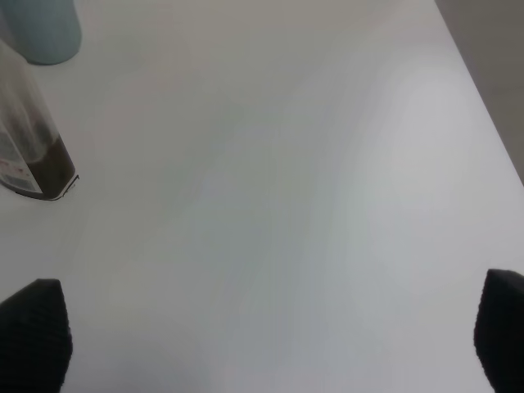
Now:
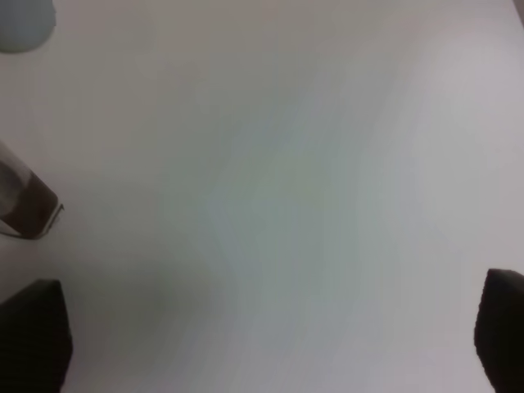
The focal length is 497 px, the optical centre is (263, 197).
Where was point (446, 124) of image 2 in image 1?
[394, 130]
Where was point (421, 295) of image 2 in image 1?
[377, 247]
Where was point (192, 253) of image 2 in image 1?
[186, 214]
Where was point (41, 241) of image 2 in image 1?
[57, 203]
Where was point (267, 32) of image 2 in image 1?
[249, 64]
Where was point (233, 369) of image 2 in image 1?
[220, 299]
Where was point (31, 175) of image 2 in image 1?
[58, 136]
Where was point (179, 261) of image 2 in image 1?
[175, 219]
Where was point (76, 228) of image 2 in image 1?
[88, 194]
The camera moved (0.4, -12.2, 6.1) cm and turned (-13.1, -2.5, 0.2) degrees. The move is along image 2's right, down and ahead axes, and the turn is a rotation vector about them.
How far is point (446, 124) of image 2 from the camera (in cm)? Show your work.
In image 1: (394, 130)
Lens distortion: small
Without the rotation = (394, 130) rotated by (13.1, 2.5, -0.2) degrees = (426, 6)
Disparity in y = 6 - 124 = -118 px
Pixels from centre = 6 - 197 = -191 px
Depth = (focal length · move down - pixels from centre · move ahead) / disparity = (497 · (-12.2) - (-191) · 6.1) / (-118) = (-6063.4 - (-1165.1)) / (-118) = -4898.3 / (-118) = 41.5 cm
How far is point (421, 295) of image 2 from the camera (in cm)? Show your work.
In image 1: (377, 247)
Lens distortion: small
Without the rotation = (377, 247) rotated by (13.1, 2.5, -0.2) degrees = (401, 132)
Disparity in y = 132 - 295 = -163 px
Pixels from centre = 132 - 197 = -65 px
Depth = (focal length · move down - pixels from centre · move ahead) / disparity = (497 · (-12.2) - (-65) · 6.1) / (-163) = (-6063.4 - (-396.5)) / (-163) = -5666.9 / (-163) = 34.8 cm
